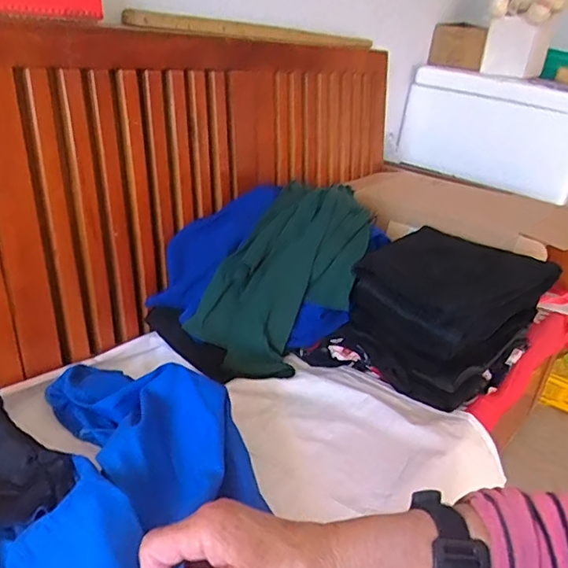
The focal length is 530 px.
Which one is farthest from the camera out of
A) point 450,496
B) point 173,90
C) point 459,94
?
point 459,94

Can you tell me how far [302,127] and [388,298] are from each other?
46.4 cm

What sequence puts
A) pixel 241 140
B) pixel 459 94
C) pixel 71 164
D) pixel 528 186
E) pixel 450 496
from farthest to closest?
pixel 528 186
pixel 459 94
pixel 241 140
pixel 71 164
pixel 450 496

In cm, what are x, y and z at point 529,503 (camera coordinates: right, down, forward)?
(16.3, 14.6, 35.4)

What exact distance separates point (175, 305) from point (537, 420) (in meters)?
0.989

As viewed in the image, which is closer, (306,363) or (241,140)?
(306,363)

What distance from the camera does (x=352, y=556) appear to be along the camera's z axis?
322mm

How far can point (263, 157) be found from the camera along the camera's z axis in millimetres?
1015

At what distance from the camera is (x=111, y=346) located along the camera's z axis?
81.8 cm

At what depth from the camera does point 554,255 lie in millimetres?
971

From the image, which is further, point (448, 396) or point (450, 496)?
point (448, 396)

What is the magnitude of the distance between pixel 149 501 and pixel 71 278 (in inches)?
14.46

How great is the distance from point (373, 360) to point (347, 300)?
4.04 inches

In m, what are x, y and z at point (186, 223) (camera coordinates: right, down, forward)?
(-0.165, -0.103, 0.897)

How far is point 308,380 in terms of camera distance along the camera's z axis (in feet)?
2.619

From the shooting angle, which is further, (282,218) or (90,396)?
(282,218)

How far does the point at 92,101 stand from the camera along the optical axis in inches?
28.60

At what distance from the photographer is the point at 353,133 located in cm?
122.9

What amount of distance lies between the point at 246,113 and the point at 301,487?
64.0 centimetres

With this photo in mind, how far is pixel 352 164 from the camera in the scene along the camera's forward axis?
125.4 centimetres

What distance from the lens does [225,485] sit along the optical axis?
52.8 cm

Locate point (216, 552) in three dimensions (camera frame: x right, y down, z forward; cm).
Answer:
(-4.0, 15.9, 31.6)

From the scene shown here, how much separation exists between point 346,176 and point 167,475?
884mm
